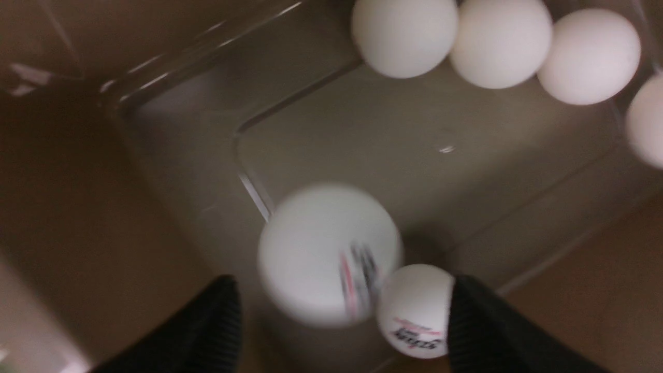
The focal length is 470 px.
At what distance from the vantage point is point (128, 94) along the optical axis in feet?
0.59

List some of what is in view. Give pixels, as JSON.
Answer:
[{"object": "blurred loose ball", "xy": [332, 253]}]

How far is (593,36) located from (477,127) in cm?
5.8

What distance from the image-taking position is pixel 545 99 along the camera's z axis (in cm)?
22.7

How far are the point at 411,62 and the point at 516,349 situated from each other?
122 mm

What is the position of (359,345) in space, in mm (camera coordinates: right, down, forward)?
(12, 72, 221)

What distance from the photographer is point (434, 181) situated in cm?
21.9

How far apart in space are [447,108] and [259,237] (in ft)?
0.34

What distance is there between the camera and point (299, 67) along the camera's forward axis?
0.20 metres

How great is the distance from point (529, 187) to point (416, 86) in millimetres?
78

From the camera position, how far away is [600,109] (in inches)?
9.24

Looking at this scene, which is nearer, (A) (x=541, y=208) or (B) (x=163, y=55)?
(B) (x=163, y=55)

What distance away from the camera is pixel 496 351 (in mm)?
88

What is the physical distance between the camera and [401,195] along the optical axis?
0.709ft

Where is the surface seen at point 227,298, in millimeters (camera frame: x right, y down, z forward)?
(-24, 24, 105)

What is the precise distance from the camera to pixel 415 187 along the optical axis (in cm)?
21.7

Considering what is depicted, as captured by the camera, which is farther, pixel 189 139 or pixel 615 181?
pixel 615 181
